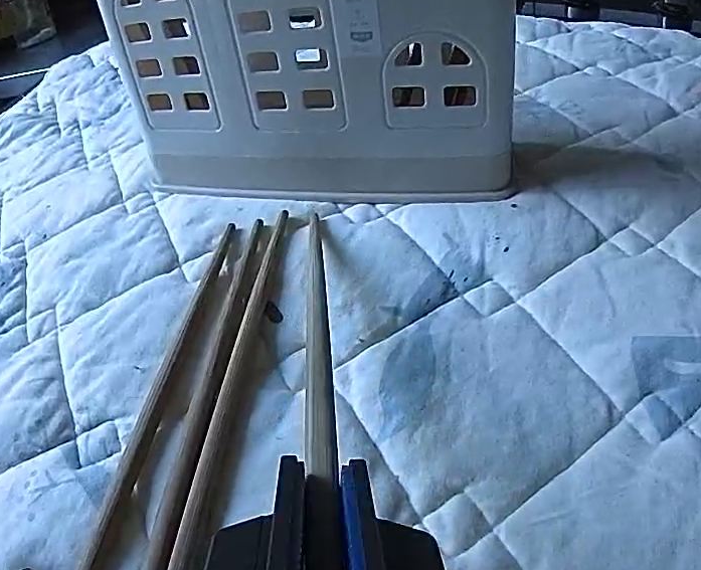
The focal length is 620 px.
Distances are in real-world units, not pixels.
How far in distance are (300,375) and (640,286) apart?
13.7 cm

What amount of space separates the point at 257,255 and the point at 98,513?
13.0cm

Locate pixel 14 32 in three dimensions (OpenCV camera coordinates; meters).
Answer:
(-0.483, -0.379, 0.759)

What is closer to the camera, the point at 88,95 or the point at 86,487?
the point at 86,487

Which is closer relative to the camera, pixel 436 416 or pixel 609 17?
pixel 436 416

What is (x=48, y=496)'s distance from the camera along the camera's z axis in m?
0.18

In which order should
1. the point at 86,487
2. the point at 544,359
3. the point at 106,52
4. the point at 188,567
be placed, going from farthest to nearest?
the point at 106,52
the point at 544,359
the point at 86,487
the point at 188,567

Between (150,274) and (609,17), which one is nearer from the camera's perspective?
(150,274)

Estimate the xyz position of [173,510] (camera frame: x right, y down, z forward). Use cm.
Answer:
(-5.2, 6.7, 17.1)

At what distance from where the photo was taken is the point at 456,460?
7.07 inches

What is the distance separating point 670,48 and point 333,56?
322 millimetres

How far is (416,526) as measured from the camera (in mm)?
166

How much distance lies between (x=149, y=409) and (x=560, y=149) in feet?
0.79

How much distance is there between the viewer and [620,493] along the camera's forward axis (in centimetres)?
16.3

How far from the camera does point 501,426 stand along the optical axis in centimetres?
18.8

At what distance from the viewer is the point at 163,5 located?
24.6cm

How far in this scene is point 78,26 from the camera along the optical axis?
782 millimetres

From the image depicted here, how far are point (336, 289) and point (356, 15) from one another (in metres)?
0.11

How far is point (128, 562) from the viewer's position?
0.16 m

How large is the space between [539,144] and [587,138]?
2.9 centimetres

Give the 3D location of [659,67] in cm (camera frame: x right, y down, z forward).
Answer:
(22.4, -15.9, 39.0)

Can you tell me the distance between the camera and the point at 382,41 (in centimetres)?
24.0

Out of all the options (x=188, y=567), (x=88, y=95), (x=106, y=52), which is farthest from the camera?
(x=106, y=52)
